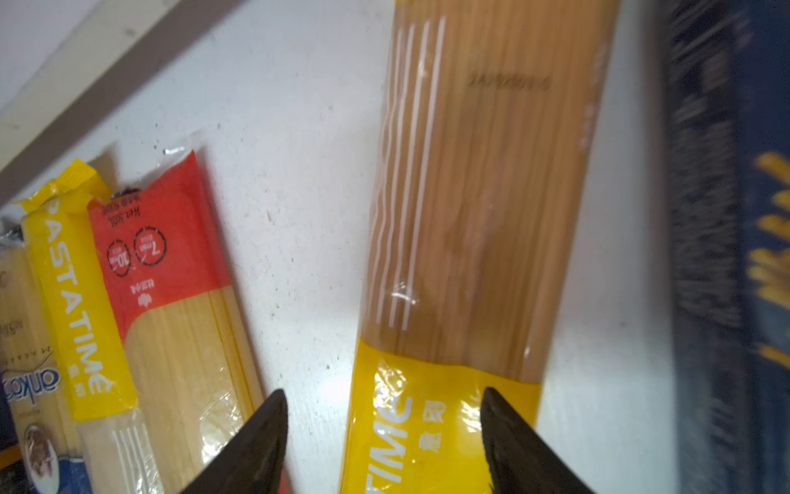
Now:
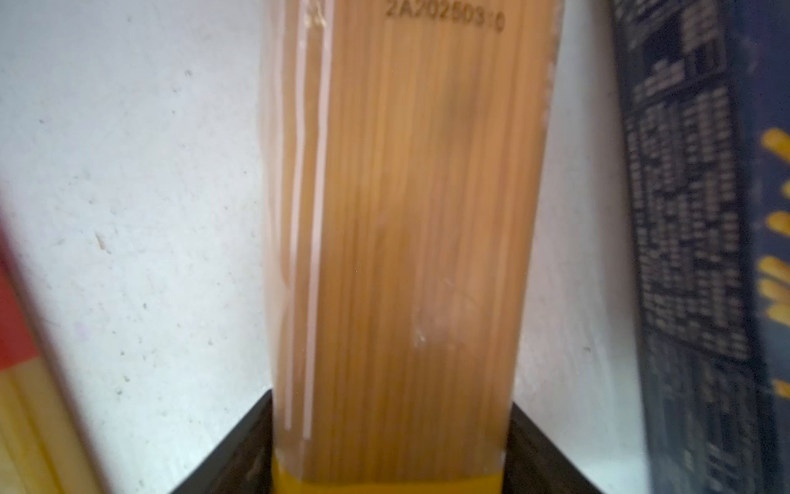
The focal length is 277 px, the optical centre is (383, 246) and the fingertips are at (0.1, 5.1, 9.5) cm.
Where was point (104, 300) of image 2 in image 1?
[268, 254]
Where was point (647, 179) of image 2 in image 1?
[679, 187]
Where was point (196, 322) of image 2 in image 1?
[323, 273]
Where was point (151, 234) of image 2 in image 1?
[300, 213]
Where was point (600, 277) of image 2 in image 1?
[639, 265]
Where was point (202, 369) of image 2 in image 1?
[324, 305]
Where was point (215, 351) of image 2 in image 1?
[333, 293]
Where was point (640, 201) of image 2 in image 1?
[675, 204]
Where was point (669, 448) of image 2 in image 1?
[689, 410]
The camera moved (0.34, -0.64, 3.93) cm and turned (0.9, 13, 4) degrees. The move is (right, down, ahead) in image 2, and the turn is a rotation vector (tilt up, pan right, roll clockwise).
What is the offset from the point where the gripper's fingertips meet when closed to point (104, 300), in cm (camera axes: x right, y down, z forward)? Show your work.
Match in image 1: (268, 254)
Lens distortion: small
Corrected for the turn = (268, 254) rotated by (-0.9, -13, -4) degrees = (186, 271)
Parallax in x = 186 − 104 = 82 px
Pixels from centre = 186 − 383 = -197 px
Depth = (focal length × move right − pixels from centre × move ahead) ÷ parallax = (277 × 0.34 − (-197) × 3.93) ÷ 82 = (94.18 − (-774.21)) ÷ 82 = 868.39 ÷ 82 = 10.6 cm
Right of the camera ≈ -10.7 cm
Down from the camera ≈ 1.9 cm
From the fingertips = (right, down, depth) − fingertips = (-10.7, 1.9, 10.6) − (0.1, 5.1, 9.5) = (-10.8, -3.2, 1.1) cm
Would closing now pinch that exact spot? no
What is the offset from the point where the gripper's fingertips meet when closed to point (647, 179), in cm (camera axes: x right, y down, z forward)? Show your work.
Match in image 1: (679, 187)
Lens distortion: small
Corrected for the turn = (679, 187) rotated by (-0.9, -13, -4) degrees = (565, 187)
Parallax in x = 565 − 647 = -82 px
Pixels from centre = 565 − 383 = 182 px
Depth = (focal length × move right − pixels from centre × move ahead) ÷ parallax = (277 × 0.34 − 182 × 3.93) ÷ (-82) = (94.18 − 715.26) ÷ (-82) = -621.08 ÷ (-82) = 7.6 cm
Right of the camera ≈ 7.3 cm
Down from the camera ≈ -1.7 cm
From the fingertips = (right, down, depth) − fingertips = (7.3, -1.7, 7.6) − (0.1, 5.1, 9.5) = (7.2, -6.8, -1.9) cm
Would closing now pinch that exact spot? no
